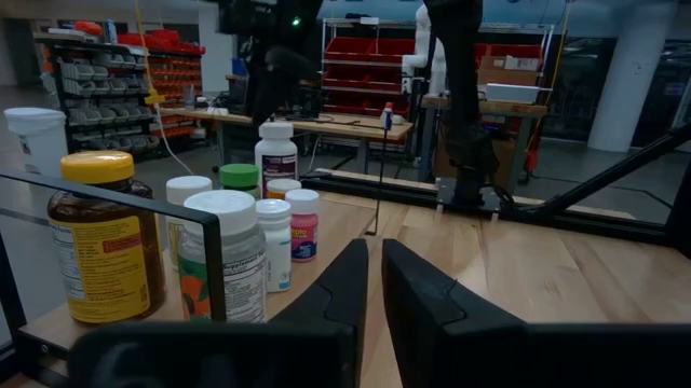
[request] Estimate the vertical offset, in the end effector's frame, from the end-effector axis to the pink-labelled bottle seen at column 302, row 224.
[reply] Down by 4.3 inches
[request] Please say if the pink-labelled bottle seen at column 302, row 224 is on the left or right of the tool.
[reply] Left
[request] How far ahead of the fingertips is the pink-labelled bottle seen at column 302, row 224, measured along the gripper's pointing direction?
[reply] 10.5 inches
